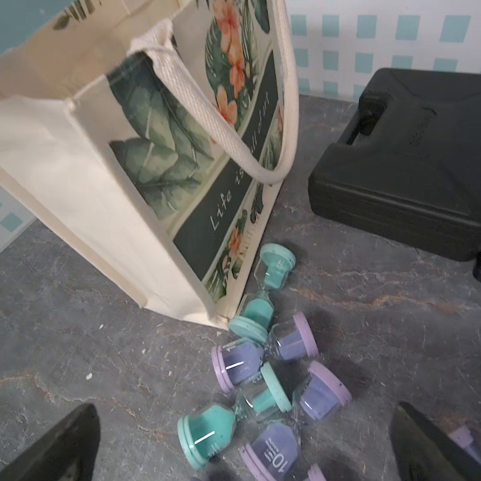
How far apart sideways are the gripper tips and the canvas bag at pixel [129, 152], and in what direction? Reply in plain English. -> From here, 75 millimeters to the left.
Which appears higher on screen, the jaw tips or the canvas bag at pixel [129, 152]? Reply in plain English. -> In the picture, the canvas bag at pixel [129, 152] appears higher than the jaw tips.
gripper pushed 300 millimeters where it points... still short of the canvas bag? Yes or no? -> no
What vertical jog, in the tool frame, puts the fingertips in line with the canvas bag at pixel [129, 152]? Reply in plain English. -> Move the gripper 58 millimeters up.
